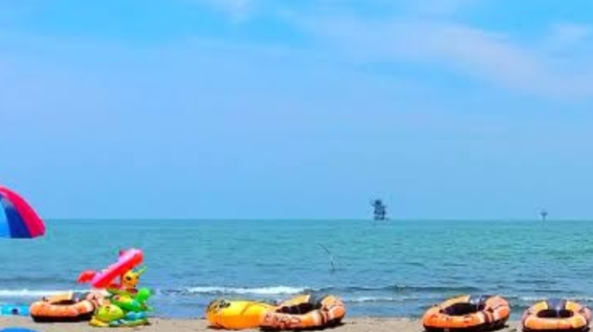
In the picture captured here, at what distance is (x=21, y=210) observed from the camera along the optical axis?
1051 centimetres

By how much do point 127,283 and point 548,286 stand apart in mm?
20330

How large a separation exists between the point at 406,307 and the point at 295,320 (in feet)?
32.0

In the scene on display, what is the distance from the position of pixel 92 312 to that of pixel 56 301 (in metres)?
0.88

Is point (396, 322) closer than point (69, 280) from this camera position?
Yes

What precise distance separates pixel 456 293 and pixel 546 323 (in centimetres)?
1512

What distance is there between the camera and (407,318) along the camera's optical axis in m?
21.5

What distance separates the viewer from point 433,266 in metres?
46.7

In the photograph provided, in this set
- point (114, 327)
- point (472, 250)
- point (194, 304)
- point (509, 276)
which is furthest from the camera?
point (472, 250)

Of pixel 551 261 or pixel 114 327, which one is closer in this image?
pixel 114 327

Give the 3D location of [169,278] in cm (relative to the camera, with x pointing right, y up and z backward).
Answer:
(-498, -444, -3877)

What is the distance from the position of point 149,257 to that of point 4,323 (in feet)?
130

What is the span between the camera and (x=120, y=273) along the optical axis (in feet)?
57.6

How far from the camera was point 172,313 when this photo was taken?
943 inches

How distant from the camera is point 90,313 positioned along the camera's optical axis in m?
17.6

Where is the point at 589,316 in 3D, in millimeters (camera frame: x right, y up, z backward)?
(4961, -2542, -16553)

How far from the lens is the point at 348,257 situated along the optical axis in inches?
2293

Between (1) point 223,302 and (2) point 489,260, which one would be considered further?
(2) point 489,260

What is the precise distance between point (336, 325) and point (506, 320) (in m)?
3.02

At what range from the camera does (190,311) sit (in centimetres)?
2481

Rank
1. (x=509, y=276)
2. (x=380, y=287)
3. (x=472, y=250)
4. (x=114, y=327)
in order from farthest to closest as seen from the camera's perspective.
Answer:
1. (x=472, y=250)
2. (x=509, y=276)
3. (x=380, y=287)
4. (x=114, y=327)

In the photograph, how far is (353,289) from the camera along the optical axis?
32954mm

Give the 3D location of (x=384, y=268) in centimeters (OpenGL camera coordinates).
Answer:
(402, -470, -4510)
